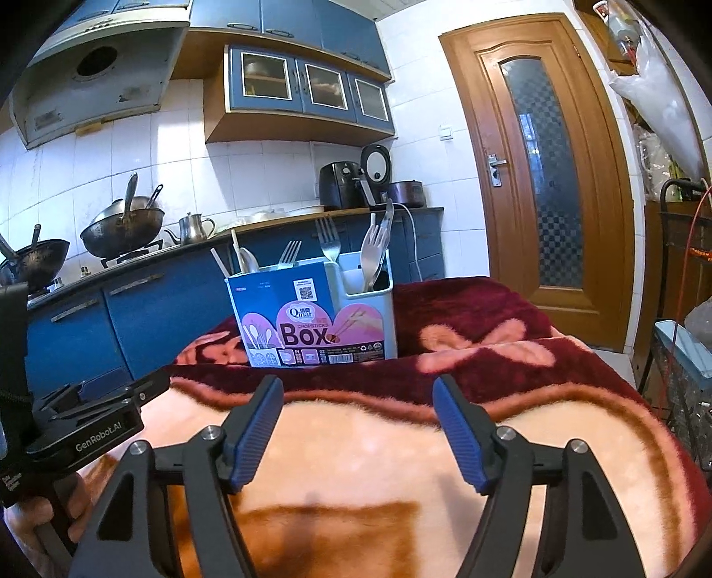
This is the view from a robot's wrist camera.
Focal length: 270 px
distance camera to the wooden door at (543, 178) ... 102 cm
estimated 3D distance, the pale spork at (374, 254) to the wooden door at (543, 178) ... 131 cm
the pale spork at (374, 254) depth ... 31 cm
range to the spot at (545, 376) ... 19 cm
